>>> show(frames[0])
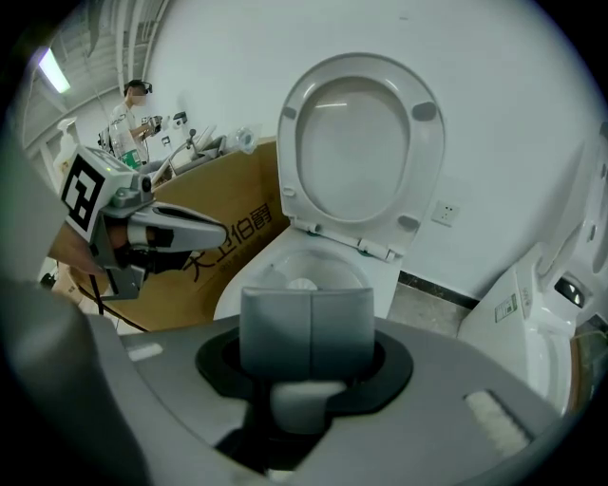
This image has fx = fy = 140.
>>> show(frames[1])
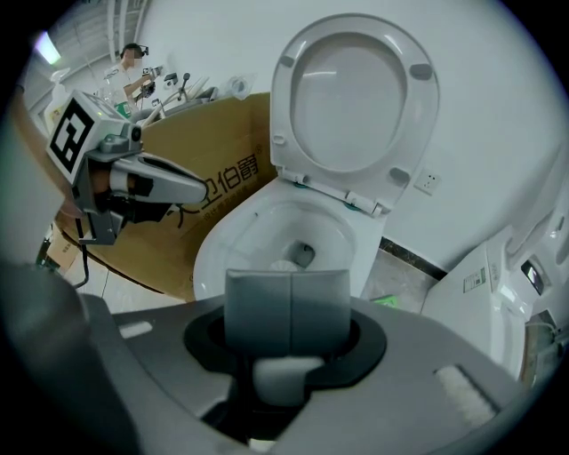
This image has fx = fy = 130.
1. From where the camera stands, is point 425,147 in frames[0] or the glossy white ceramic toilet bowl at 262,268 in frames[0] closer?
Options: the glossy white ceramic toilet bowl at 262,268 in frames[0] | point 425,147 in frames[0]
point 425,147 in frames[0]
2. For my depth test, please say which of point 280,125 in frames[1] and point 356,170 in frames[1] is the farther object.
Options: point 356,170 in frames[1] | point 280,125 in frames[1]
point 280,125 in frames[1]
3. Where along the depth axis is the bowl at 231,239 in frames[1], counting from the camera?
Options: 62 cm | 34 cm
34 cm
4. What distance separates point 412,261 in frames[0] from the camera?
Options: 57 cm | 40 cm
57 cm
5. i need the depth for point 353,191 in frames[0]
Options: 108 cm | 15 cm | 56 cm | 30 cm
30 cm
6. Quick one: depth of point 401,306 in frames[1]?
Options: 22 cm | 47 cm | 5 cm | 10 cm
47 cm
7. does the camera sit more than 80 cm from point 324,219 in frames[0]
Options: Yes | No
No
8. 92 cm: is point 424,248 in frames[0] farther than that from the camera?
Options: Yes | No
No
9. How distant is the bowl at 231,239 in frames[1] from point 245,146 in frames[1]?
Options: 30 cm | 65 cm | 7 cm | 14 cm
30 cm
